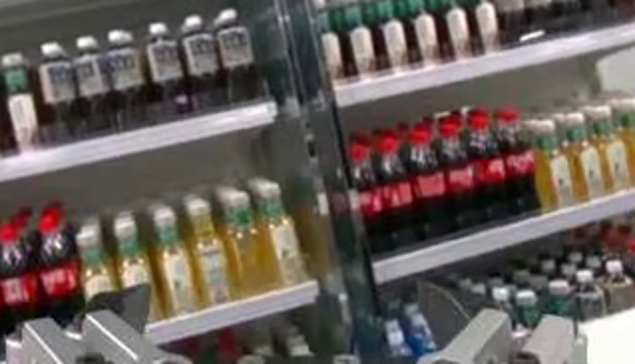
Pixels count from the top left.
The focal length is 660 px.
How long would a straight line from the spot at pixel [319, 2] to the spot at pixel [498, 227] be?
[A] 0.29 meters
[B] 0.59 meters

B

Report the depth value at the spot at pixel [498, 227].
[A] 2.78 meters
[B] 1.39 meters
[C] 0.70 meters
[D] 5.56 meters

B

What distance is there between the spot at pixel [221, 183] and the spot at pixel [283, 102]?
[A] 0.37 meters
[B] 0.19 meters
[C] 0.70 meters
[D] 1.34 meters

A

the depth at the spot at pixel [630, 160]?
[A] 0.77 meters
[B] 0.40 meters
[C] 1.52 meters

C

